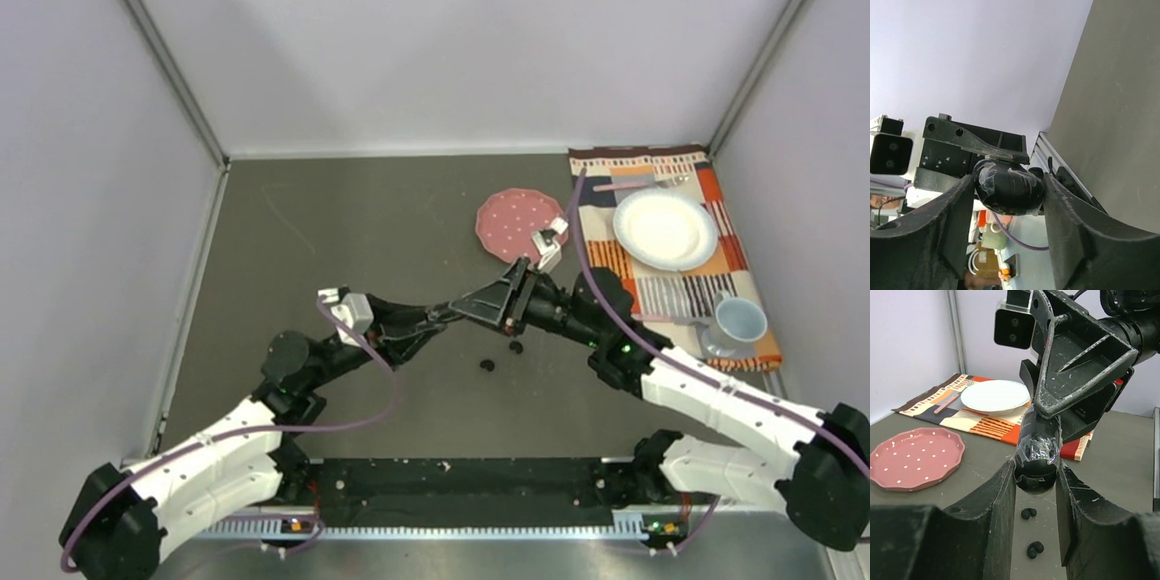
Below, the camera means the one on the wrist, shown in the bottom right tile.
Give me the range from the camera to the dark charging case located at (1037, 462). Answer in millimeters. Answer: It's 116 mm away.
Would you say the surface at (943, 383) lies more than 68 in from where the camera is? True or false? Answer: False.
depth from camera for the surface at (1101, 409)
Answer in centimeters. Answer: The surface at (1101, 409) sits about 19.7 cm away.
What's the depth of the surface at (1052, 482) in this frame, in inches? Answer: Close to 4.9 in.
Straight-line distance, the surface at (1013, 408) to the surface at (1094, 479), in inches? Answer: roughly 11.6 in
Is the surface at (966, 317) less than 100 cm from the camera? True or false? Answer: True.
